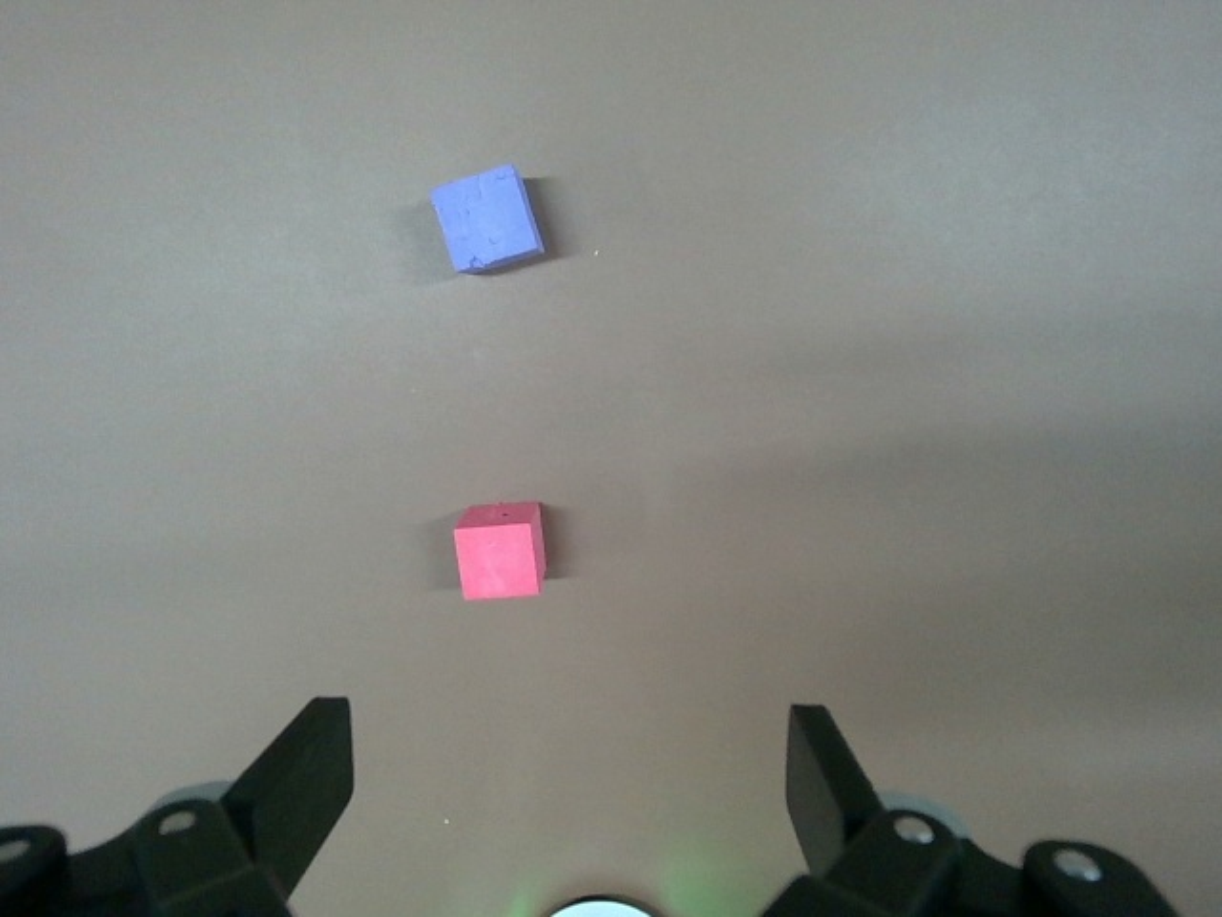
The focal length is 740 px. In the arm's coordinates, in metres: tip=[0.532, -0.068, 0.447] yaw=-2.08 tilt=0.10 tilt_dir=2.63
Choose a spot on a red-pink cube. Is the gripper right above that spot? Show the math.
Red-pink cube: pixel (499, 535)
Spot straight below the gripper: (604, 441)
Gap right in the image ≈ -0.080 m
Gap up in the image ≈ -0.063 m
Image right, in the arm's axes = (cos(yaw), sin(yaw)) = (cos(-2.08), sin(-2.08)) = (-0.487, -0.873)
Image up, in the arm's axes = (-sin(yaw), cos(yaw)) = (0.873, -0.487)
Move = gap right × image right + gap up × image up = -0.080 × (-0.487, -0.873) + (-0.063) × (0.873, -0.487) = (-0.016, 0.101) m
Goal = tip + move = (0.532, -0.068) + (-0.016, 0.101) = (0.516, 0.033) m
Length of the move = √((-0.016)² + 0.101²) = 0.102 m
Lined up (within 0.02 m)? 0.102 ≥ 0.02, so no
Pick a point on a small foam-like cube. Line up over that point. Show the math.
Small foam-like cube: pixel (489, 230)
Spot straight below the gripper: (604, 441)
Gap right in the image ≈ -0.076 m
Gap up in the image ≈ 0.160 m
Image right, in the arm's axes = (cos(yaw), sin(yaw)) = (cos(-2.08), sin(-2.08)) = (-0.487, -0.873)
Image up, in the arm's axes = (-sin(yaw), cos(yaw)) = (0.873, -0.487)
Move = gap right × image right + gap up × image up = -0.076 × (-0.487, -0.873) + 0.160 × (0.873, -0.487) = (0.177, -0.012) m
Goal = tip + move = (0.532, -0.068) + (0.177, -0.012) = (0.709, -0.080) m
Length of the move = √(0.177² + (-0.012)²) = 0.177 m
Lined up to begin with (within 0.02 m)? 0.177 ≥ 0.02, so no
